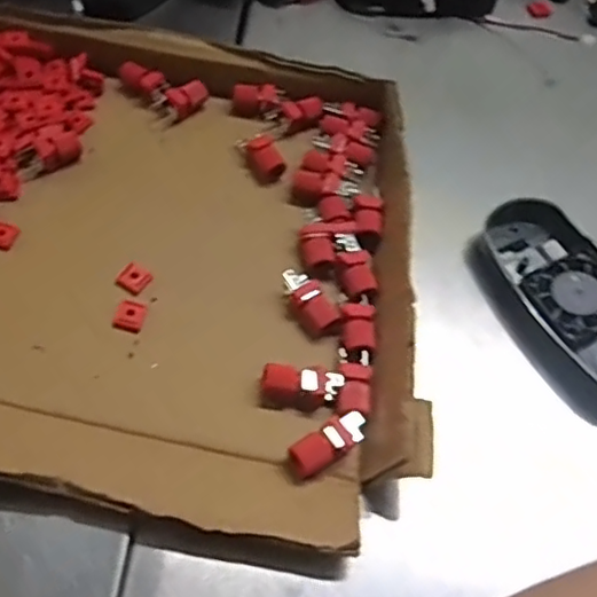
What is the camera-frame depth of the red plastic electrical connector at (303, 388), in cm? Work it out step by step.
Edge pixels: (259, 382), (340, 392)
Physical size across the view ≈ 3.6 cm
Size in pixels = √((340 − 259)² + (392 − 382)²) = 82 px
Focal length ≈ 690 px
Depth = focal length × physical size ÷ size in pixels = 690 × 3.6 ÷ 82 = 30.3 cm
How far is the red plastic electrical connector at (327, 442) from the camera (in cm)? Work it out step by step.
Edge pixels: (291, 469), (366, 418)
Physical size across the view ≈ 3.7 cm
Size in pixels = √((366 − 291)² + (469 − 418)²) = 91 px
Depth = focal length × physical size ÷ size in pixels = 690 × 3.7 ÷ 91 = 28.1 cm
